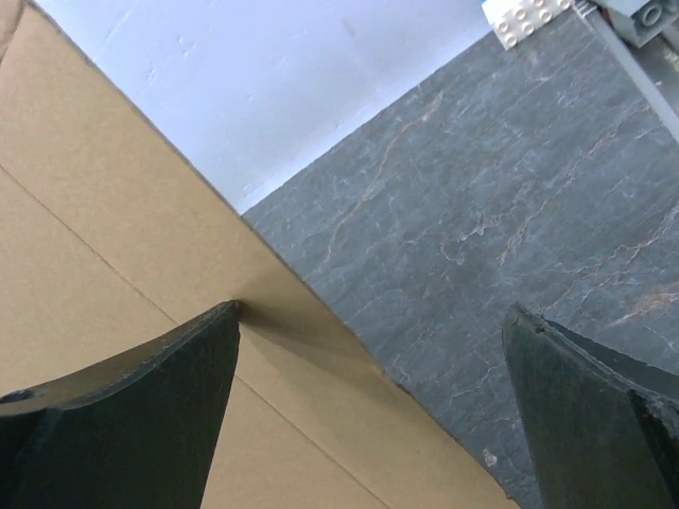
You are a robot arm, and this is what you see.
Along the approach axis only, how far from the fingertips to the cardboard at pixel (106, 228) in mm? Tell me briefly.
The cardboard at pixel (106, 228): 12 millimetres.

Horizontal alignment with the cardboard at pixel (106, 228) requires moving which way, left or right? Tell me briefly.
Left, that's it.

